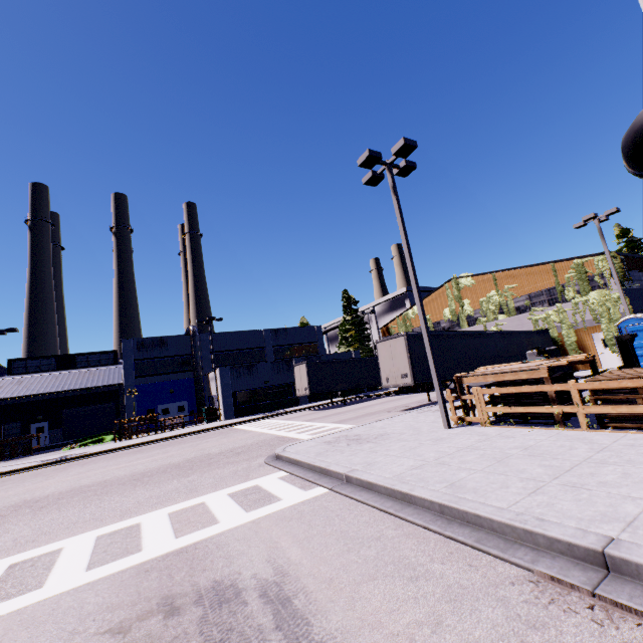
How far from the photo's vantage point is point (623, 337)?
965 cm

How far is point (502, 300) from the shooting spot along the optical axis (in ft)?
91.7

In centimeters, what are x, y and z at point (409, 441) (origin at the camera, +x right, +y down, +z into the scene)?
(264, 360, 965)

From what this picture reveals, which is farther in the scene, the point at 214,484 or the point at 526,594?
the point at 214,484

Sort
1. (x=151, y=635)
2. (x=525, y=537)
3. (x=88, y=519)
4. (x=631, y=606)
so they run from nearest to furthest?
(x=631, y=606) → (x=151, y=635) → (x=525, y=537) → (x=88, y=519)

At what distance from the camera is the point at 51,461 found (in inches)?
805

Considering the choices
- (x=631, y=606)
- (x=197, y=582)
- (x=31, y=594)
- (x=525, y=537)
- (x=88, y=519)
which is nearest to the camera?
(x=631, y=606)

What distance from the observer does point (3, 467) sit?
21.8 metres

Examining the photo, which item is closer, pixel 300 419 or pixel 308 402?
pixel 300 419

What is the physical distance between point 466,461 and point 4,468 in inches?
1121

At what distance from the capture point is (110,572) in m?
5.30

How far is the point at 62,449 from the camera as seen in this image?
2933 centimetres

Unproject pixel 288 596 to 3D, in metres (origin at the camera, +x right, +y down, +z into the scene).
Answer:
(-0.40, 3.36, 3.93)

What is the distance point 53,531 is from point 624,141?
54.3ft

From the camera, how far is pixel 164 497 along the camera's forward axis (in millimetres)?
9070

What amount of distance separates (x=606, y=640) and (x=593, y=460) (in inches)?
160

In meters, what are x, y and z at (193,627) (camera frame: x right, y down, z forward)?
(-1.46, 3.49, 3.67)

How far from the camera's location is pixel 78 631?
3.94 m

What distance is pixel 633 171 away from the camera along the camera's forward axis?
27.1 feet

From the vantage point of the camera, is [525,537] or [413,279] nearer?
[525,537]

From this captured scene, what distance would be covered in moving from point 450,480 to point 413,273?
23.5 ft

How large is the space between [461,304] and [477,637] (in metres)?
31.3

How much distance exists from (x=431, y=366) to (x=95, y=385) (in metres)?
36.3
